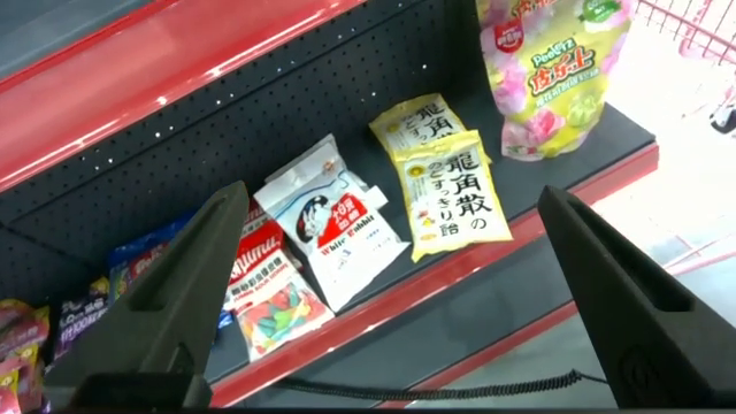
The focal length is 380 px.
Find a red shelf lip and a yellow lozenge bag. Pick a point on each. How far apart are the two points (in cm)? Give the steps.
Red shelf lip: at (468, 260), depth: about 52.6 cm
Yellow lozenge bag: at (451, 199), depth: about 53.1 cm
Offset across the image: about 8.7 cm
Depth offset = 53.1 - 52.6 = 0.5 cm
Straight-line distance = sqrt(offset across the image^2 + depth offset^2) = sqrt(8.7^2 + 0.5^2) = 8.7 cm
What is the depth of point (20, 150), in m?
0.180
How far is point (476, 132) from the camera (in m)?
0.584
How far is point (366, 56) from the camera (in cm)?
58.1
